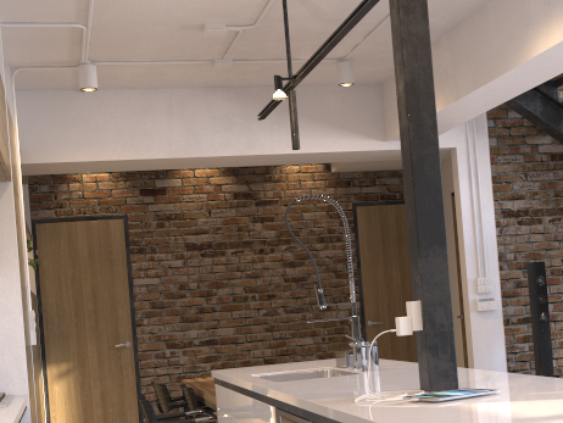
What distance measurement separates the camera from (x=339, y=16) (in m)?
6.35

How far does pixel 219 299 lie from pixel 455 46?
3.85 meters

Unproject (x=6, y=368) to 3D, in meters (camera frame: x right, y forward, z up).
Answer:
(-1.43, 5.80, -0.83)

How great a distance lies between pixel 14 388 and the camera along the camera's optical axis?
580 cm

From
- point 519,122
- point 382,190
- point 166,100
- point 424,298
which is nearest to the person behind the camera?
point 424,298

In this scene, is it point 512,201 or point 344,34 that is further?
point 512,201

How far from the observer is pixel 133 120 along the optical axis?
7.99 meters

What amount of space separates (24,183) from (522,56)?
499 cm

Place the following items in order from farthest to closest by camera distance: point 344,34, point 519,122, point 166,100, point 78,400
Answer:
point 78,400 > point 519,122 > point 166,100 > point 344,34

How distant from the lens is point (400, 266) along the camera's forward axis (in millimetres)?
10074

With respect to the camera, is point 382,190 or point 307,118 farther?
point 382,190

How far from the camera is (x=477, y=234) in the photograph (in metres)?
8.39

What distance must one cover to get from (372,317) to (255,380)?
537 centimetres

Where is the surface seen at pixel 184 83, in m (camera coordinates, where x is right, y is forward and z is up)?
(-0.68, 7.93, 0.91)

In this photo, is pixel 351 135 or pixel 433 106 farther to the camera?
pixel 351 135

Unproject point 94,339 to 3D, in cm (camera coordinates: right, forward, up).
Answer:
(-160, 949, -111)

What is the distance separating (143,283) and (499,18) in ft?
15.2

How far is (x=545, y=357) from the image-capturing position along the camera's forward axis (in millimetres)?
7986

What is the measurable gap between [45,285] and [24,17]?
12.7 feet

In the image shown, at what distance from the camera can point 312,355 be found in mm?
9847

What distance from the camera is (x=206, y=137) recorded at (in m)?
8.08

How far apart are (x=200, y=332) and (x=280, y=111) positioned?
2.45 metres

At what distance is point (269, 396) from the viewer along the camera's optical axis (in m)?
4.17
